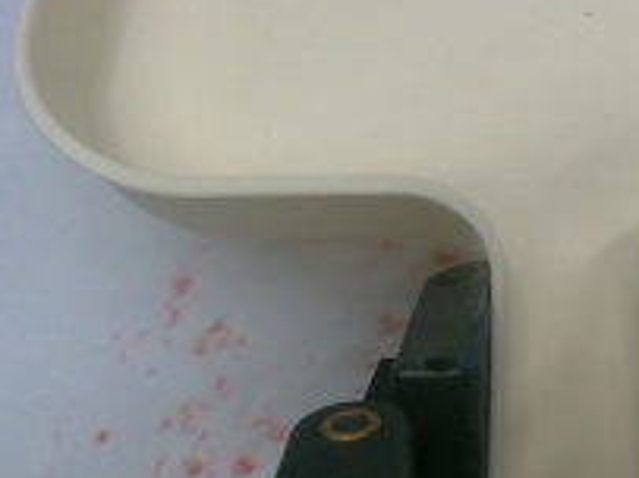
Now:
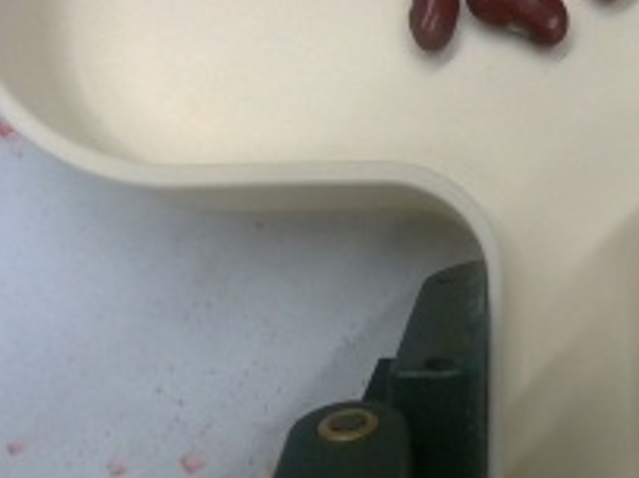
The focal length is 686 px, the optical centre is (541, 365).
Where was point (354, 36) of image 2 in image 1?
out of view
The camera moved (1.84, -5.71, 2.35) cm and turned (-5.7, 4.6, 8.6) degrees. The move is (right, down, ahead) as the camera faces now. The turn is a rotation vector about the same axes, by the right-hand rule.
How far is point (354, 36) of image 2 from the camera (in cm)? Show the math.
Match in image 1: out of view, so can't triangulate
Depth by eye ≈ 10.8 cm
